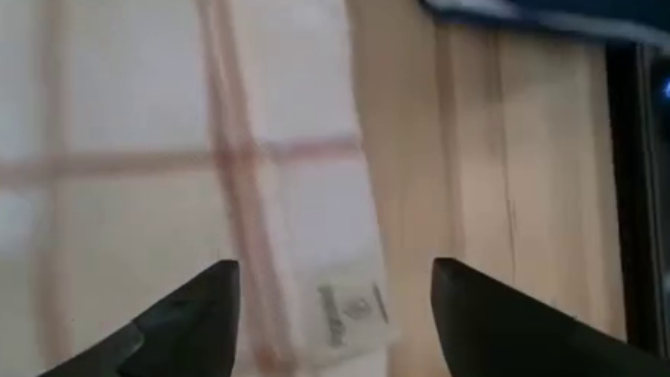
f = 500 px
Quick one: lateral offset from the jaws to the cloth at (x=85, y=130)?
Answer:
0.071 meters left.
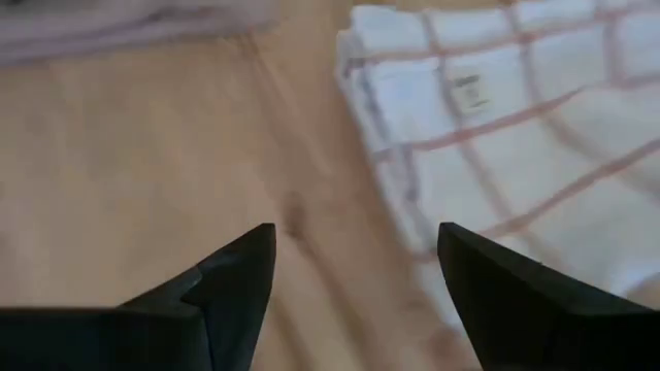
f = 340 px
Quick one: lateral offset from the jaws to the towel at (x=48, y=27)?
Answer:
0.191 meters left.
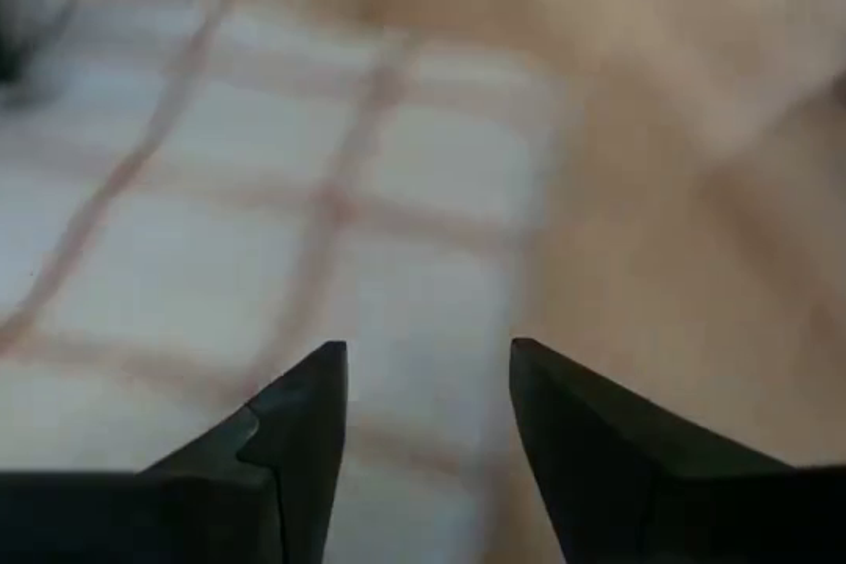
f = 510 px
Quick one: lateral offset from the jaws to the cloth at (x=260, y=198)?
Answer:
0.051 meters left.
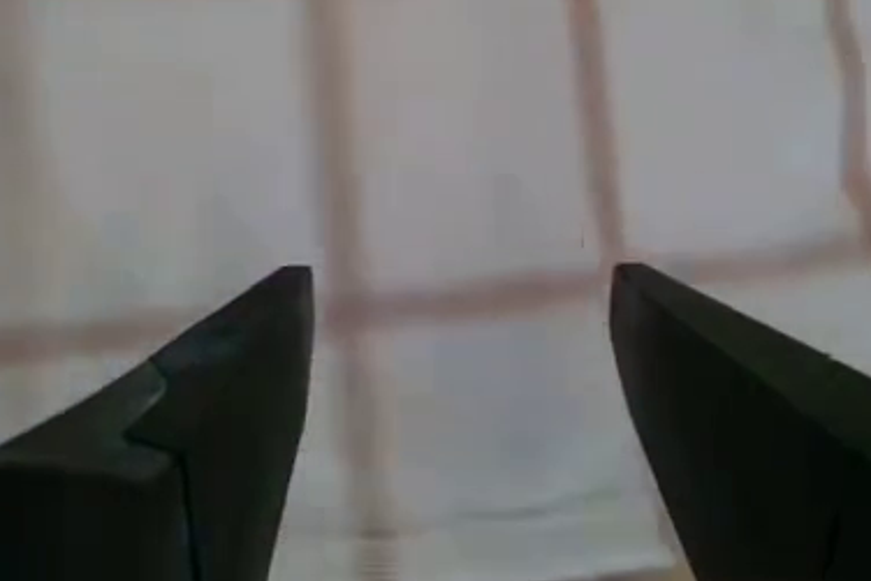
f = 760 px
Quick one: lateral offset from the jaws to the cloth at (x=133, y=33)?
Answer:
0.063 meters left.
